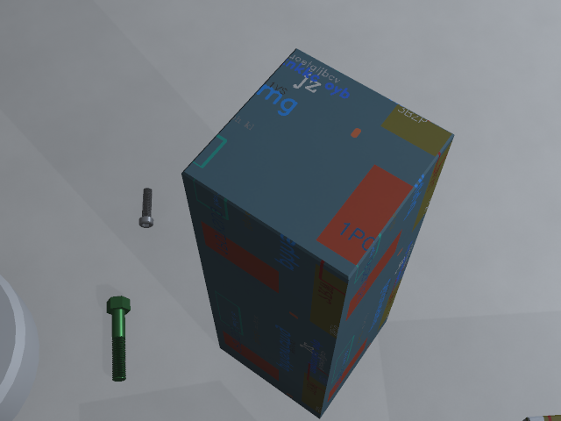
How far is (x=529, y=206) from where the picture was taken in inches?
18.96

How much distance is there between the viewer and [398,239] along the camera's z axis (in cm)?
29.1

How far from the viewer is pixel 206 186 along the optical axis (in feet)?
0.85

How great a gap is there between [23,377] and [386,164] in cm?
25.4

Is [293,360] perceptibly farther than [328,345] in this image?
Yes

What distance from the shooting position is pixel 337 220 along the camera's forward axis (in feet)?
0.83

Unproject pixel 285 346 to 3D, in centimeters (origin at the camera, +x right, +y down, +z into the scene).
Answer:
(0.2, 6.4, 34.6)

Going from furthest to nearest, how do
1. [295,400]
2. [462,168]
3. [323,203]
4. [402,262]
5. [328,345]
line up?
1. [462,168]
2. [295,400]
3. [402,262]
4. [328,345]
5. [323,203]

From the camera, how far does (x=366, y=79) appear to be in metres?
0.53

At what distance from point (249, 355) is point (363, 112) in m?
0.18

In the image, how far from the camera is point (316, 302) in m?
0.28

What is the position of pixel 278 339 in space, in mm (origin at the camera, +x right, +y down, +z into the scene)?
(-1, 61, 345)

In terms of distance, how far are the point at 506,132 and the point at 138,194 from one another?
10.11 inches

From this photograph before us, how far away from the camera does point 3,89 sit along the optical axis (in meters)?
0.53

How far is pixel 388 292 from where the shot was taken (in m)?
0.37

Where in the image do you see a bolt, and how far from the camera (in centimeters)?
[118, 334], 42.8 centimeters

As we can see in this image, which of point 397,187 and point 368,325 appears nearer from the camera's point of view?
point 397,187

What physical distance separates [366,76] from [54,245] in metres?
0.25
